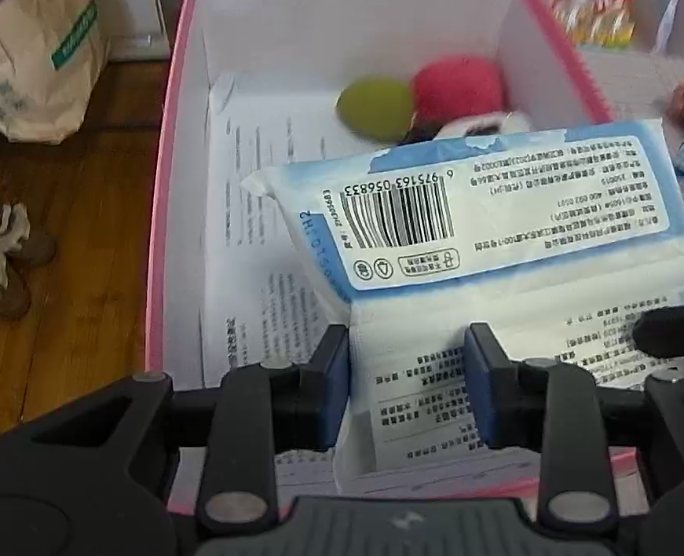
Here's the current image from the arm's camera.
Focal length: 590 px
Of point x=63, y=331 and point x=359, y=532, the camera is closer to point x=359, y=532.
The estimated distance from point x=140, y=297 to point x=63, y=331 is 16.5 centimeters.
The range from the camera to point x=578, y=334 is 16.0 centimeters.
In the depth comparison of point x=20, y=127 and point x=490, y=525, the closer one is point x=490, y=525.
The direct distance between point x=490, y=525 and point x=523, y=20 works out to 32.9 centimeters.
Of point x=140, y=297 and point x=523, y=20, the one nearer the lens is point x=523, y=20.
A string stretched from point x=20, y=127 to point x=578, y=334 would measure 108.6 centimeters.
